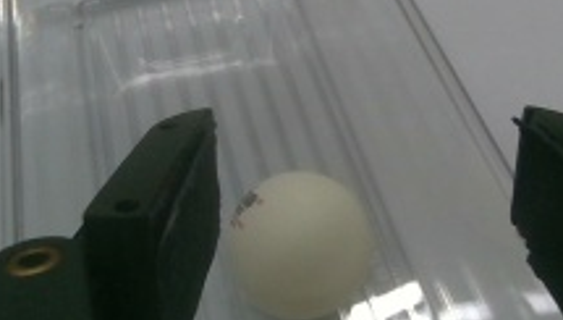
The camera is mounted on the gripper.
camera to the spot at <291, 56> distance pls 22.9 centimeters
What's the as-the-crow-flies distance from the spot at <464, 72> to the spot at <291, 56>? 7.1 centimeters
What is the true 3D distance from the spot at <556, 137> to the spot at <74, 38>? 20.0 centimeters
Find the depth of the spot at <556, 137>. 8.6 centimeters
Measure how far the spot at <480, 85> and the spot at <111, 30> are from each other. 15.2 centimeters
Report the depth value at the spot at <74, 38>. 23.3 centimeters
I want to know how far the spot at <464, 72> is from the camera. 22.6 centimeters
